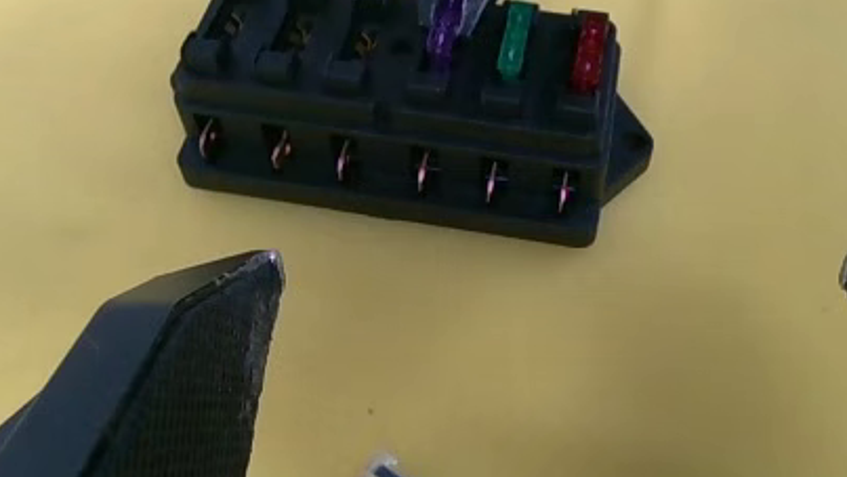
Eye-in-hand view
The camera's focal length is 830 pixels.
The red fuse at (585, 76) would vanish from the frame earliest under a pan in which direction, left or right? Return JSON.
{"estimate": "left"}
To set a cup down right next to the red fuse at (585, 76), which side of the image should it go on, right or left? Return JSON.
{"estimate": "right"}
